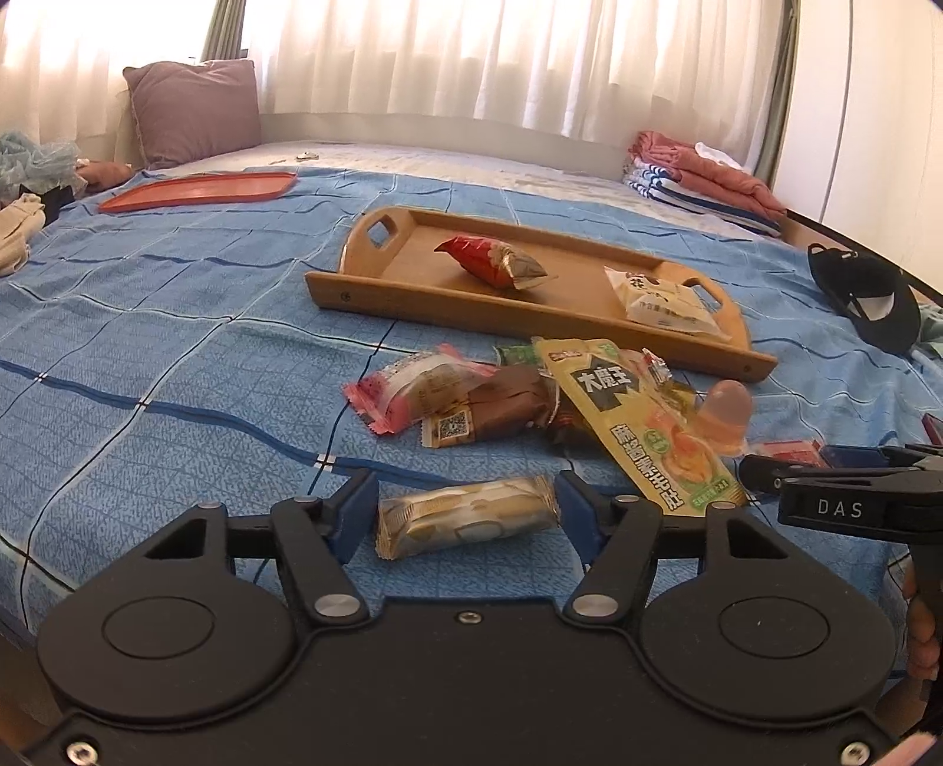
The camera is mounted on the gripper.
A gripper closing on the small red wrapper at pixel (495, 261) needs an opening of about 3.5 cm.
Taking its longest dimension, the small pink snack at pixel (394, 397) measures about 6.2 cm.
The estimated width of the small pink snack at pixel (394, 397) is 3.1 cm.
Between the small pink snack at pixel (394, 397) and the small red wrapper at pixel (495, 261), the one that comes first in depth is the small pink snack.
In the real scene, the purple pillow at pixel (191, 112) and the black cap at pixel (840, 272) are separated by 174.7 cm, point to point.
